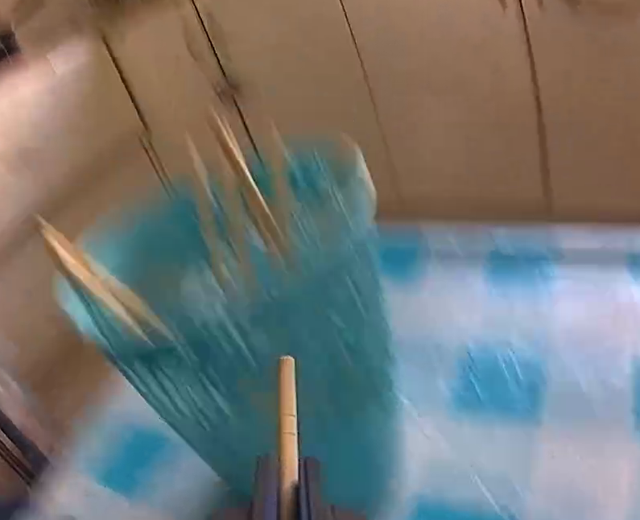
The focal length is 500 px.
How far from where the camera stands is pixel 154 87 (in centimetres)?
129.7

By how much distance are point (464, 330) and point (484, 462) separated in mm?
104

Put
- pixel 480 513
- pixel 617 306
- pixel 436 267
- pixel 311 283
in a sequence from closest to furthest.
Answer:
1. pixel 311 283
2. pixel 480 513
3. pixel 617 306
4. pixel 436 267

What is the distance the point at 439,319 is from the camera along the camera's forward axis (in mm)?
338

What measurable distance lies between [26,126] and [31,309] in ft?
1.541

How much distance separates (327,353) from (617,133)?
0.971 metres

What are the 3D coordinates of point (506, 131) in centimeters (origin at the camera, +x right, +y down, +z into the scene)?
(39.8, -28.7, 99.2)

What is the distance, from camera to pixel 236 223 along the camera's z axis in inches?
9.47

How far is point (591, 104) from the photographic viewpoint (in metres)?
0.859

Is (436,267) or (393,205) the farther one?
(393,205)

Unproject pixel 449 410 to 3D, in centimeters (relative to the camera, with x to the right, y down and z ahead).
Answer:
(7.6, 8.5, 27.2)

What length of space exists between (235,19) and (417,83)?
45.4cm

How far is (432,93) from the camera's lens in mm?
1019

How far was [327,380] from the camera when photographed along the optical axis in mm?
175

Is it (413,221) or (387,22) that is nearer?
(387,22)

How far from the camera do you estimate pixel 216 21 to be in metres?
1.109

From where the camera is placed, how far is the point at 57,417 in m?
1.063

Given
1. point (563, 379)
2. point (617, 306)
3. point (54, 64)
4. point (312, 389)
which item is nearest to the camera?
point (312, 389)

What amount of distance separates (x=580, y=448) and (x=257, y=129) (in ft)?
3.857

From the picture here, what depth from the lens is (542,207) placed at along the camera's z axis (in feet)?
3.474

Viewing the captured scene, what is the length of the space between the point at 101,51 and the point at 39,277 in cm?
66.7

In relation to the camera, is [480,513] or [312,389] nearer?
[312,389]

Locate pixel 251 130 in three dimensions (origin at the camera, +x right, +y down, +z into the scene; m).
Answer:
(-0.176, -0.349, 1.281)
